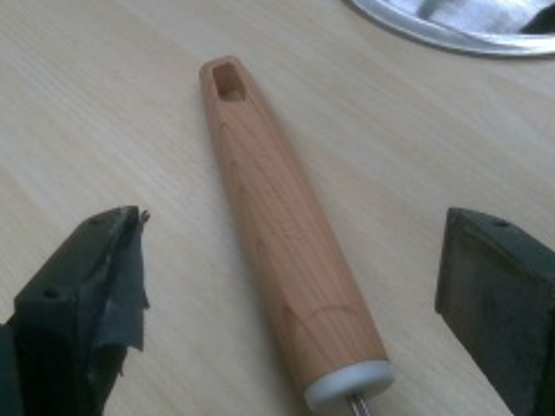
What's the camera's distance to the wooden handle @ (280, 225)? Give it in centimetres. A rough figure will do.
13 centimetres.

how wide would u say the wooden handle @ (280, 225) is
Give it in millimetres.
23 millimetres.

